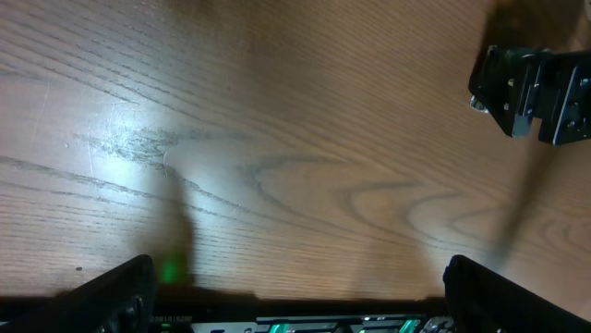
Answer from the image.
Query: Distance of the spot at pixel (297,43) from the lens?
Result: Approximately 0.235 m
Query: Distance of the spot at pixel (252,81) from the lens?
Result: Approximately 0.237 m
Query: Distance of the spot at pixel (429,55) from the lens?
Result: Approximately 0.281 m
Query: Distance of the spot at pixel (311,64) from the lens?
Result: Approximately 0.247 m
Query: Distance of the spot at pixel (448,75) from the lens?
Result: Approximately 0.299 m
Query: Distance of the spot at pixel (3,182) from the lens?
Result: Approximately 0.212 m
